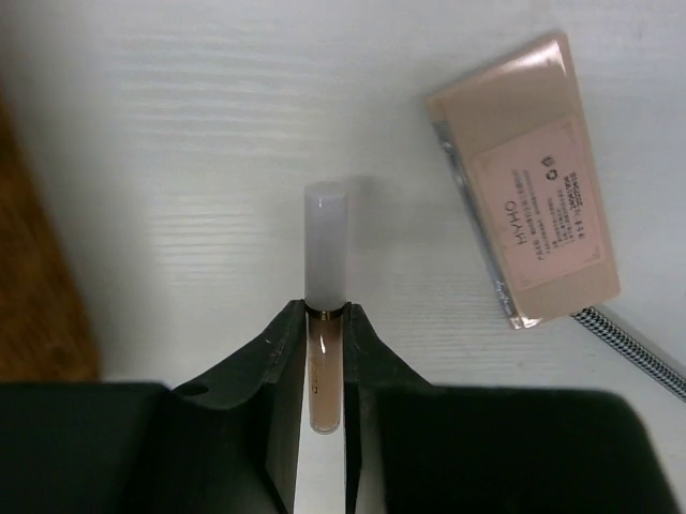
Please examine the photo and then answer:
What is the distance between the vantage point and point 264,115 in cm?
14.3

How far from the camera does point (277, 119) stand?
5.64 inches

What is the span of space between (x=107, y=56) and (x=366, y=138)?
0.290 ft

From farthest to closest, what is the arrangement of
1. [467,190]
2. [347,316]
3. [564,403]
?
[467,190] > [347,316] > [564,403]

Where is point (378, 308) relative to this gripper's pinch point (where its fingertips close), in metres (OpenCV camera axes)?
(0.023, 0.003, 0.032)

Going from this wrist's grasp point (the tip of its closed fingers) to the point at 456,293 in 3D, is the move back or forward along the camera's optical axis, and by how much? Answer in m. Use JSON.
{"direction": "forward", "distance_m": 0.028}

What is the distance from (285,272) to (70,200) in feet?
0.285

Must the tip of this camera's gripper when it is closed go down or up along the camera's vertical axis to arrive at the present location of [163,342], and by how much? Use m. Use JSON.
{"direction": "down", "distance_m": 0.019}

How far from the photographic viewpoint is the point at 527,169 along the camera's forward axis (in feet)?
0.464

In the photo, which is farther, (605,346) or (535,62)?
(605,346)

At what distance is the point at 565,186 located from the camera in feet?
0.474

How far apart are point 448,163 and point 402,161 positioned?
1.6 centimetres

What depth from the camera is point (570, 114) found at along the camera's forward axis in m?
0.134

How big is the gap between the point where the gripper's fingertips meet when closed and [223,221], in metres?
0.053

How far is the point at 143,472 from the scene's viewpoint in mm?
35

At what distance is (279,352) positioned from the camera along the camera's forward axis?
9.6 centimetres

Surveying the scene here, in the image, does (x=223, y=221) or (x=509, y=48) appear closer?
(x=509, y=48)

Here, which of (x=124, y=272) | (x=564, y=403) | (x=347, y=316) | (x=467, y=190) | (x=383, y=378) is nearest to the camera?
(x=564, y=403)

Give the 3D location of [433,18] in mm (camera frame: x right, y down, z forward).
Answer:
(29, -76, 128)

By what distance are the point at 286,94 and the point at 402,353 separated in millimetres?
121

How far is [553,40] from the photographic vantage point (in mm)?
128

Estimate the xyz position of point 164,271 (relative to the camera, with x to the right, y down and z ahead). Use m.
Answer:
(-0.072, 0.003, 0.174)

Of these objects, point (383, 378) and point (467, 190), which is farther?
point (467, 190)

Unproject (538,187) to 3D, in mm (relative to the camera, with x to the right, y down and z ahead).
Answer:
(69, -26, 145)

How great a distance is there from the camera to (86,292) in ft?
0.588

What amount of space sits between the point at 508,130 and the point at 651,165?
0.194ft

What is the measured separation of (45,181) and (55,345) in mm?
62
